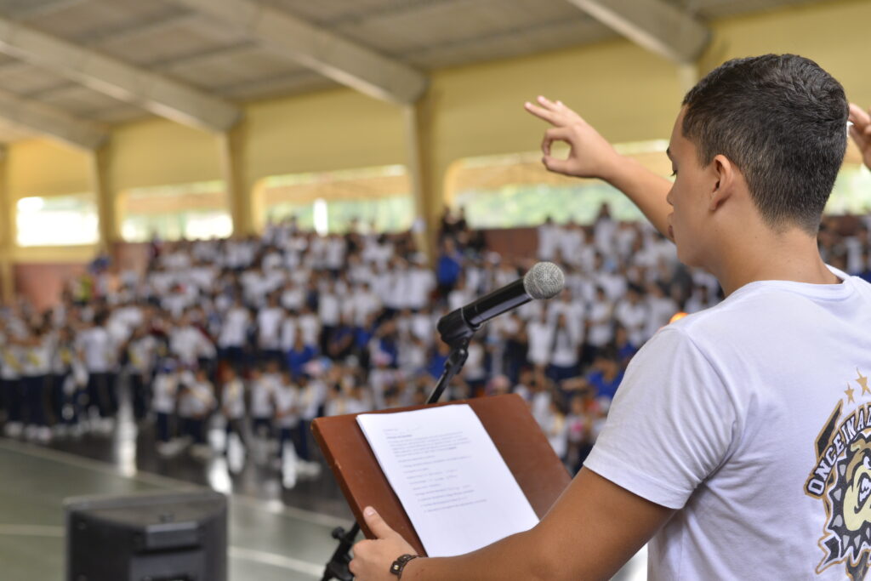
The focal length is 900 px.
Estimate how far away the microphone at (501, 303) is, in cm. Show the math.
Edge pixels: (441, 339), (563, 270)
True size across the view ≈ 25.9 cm
Apparent size = √((563 − 441)² + (339 − 270)²) = 140 px
Depth = focal length × true size ÷ apparent size = 900 × 25.9 ÷ 140 = 166.5 cm
